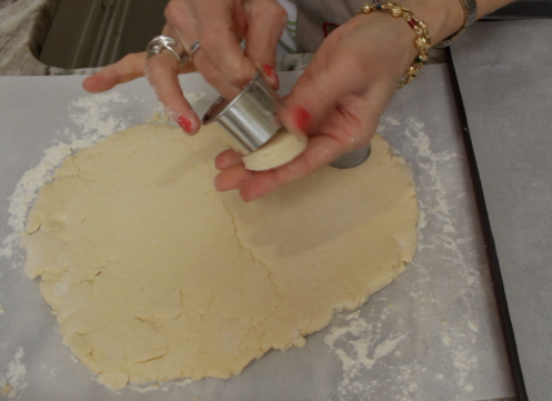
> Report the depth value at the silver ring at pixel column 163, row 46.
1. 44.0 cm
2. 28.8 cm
1. 44.0 cm
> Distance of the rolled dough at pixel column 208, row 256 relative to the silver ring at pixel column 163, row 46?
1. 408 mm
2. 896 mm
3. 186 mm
3. 186 mm
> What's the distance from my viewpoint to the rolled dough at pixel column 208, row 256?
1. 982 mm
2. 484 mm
2. 484 mm
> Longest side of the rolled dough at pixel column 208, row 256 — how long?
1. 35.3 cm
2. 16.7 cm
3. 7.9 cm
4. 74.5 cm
1. 35.3 cm
